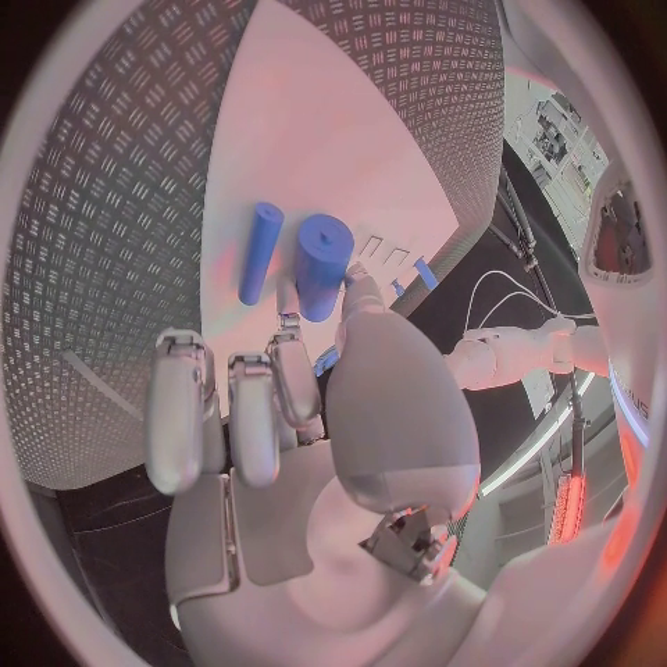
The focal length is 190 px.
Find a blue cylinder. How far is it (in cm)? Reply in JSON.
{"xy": [267, 223], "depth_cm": 7.6}
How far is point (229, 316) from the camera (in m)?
0.13
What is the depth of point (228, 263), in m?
0.10
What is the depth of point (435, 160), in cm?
12.3
